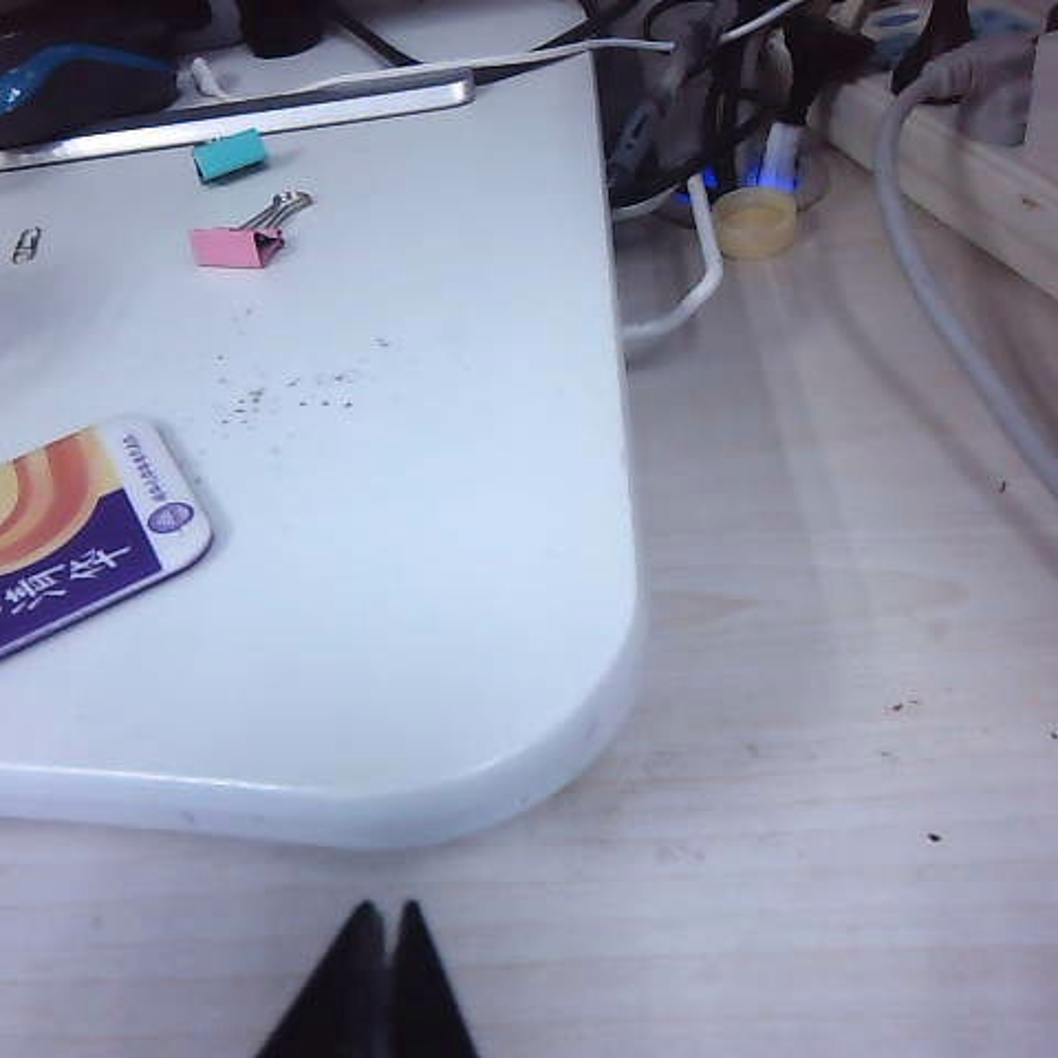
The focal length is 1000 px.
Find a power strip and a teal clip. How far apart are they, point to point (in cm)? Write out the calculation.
Power strip: pixel (1006, 157), depth ≈ 34.2 cm
Teal clip: pixel (228, 153), depth ≈ 37.4 cm
Difference across the image ≈ 27.3 cm
Depth difference = 37.4 - 34.2 = 3.2 cm
Total distance = √(difference across the image² + depth difference²) = √(27.3² + 3.2²) = 27.5 cm
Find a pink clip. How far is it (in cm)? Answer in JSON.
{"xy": [236, 241], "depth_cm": 32.1}
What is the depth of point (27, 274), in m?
0.350
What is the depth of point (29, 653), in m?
0.209
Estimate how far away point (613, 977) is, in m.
0.198
